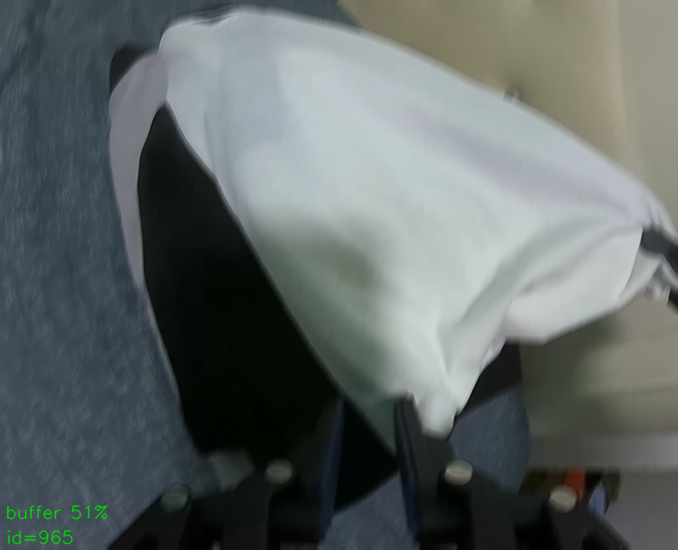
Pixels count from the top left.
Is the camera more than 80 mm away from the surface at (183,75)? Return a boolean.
true

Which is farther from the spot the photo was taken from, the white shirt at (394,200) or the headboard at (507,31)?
the headboard

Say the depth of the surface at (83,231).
218 mm

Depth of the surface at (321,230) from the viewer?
145 mm

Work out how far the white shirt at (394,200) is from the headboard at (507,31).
323 mm

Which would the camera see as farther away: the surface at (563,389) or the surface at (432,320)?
the surface at (563,389)

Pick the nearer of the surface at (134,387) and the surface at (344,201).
the surface at (344,201)

